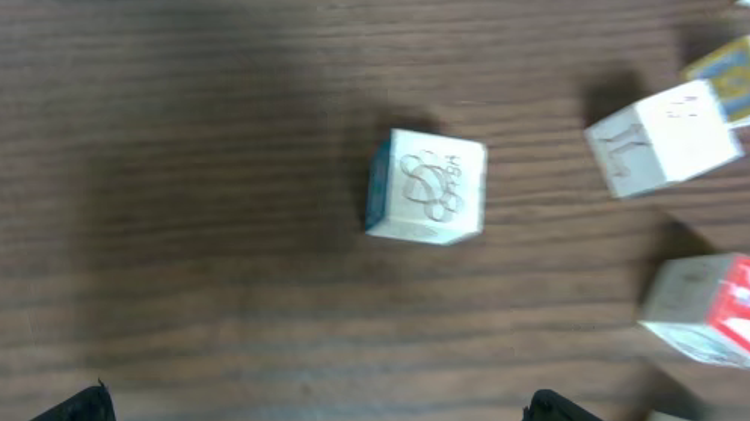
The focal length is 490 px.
If the image were mirrored left to right before planning, on which side, left or right, would the red-faced cube @ (x=720, y=310) appear?
(1) right
(2) left
-> (2) left
Reading the image line by line, starting at the top like a page of text, which of the block @ (x=664, y=141) or the red-faced cube @ (x=720, y=310) comes later?
(1) the block
(2) the red-faced cube
-> (2) the red-faced cube
Which direction of camera yaw, right or left, would bring the block @ (x=664, y=141) closer to the middle of the image?
(1) left
(2) right
-> (2) right
If the gripper slid straight sideways into the block @ (x=664, y=141), which side of the block @ (x=664, y=141), as the camera sees it, would take the hit, left or right?
(1) right
(2) left
-> (2) left
To find the red-faced cube @ (x=720, y=310) in a copy of this photo rotated 180 degrees, should you look on the left or right?
(1) left
(2) right
-> (1) left
